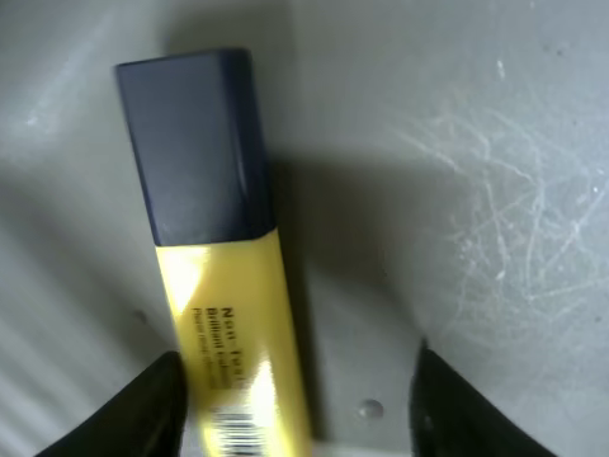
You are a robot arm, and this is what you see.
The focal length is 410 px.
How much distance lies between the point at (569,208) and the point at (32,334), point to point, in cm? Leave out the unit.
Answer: 13.3
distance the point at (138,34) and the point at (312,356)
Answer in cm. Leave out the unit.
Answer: 7.9
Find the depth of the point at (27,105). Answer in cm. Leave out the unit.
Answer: 8.6
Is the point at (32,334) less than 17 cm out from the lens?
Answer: Yes
